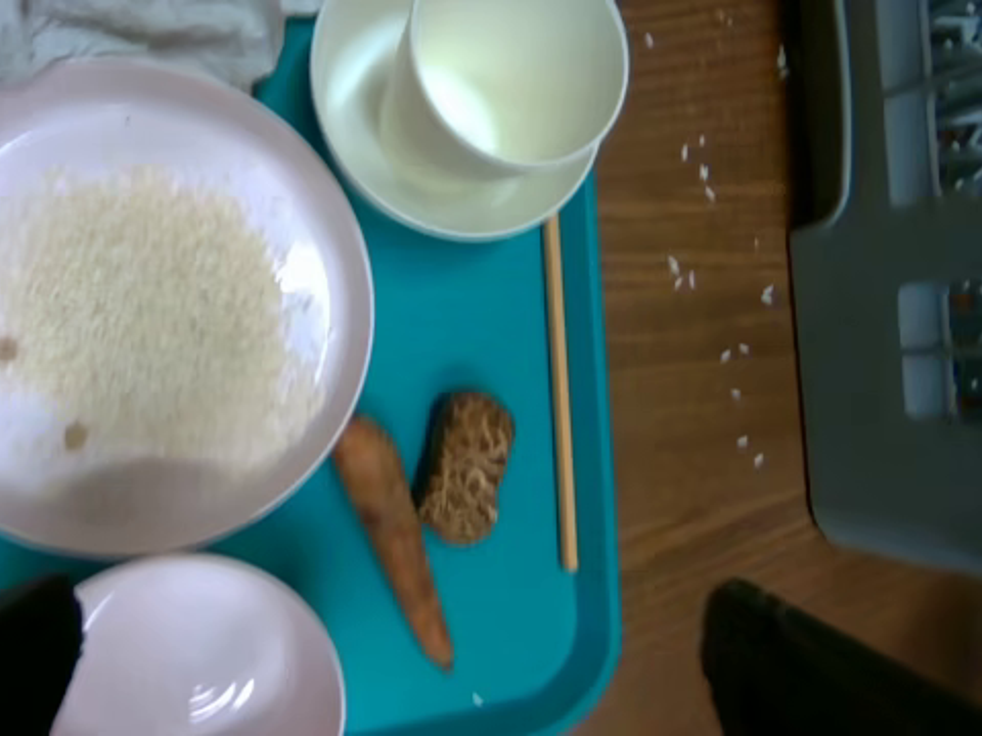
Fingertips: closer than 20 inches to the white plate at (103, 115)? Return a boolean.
True

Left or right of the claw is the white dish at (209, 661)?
Left, I think.

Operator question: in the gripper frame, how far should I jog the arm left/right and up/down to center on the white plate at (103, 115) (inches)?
It's 4.4 inches left and 1.9 inches up.

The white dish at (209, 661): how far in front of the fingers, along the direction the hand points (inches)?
The white dish at (209, 661) is 4.8 inches ahead.

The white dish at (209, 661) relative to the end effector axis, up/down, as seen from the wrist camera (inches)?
Offset is 6.2 inches down.

